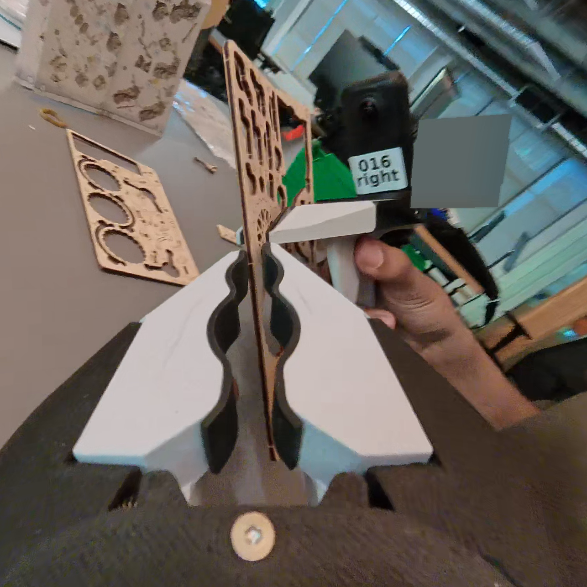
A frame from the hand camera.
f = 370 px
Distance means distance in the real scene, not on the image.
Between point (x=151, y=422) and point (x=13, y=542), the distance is 1.0 inches.
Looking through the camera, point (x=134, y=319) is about 8.8 inches away.
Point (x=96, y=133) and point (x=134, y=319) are 9.1 inches apart.
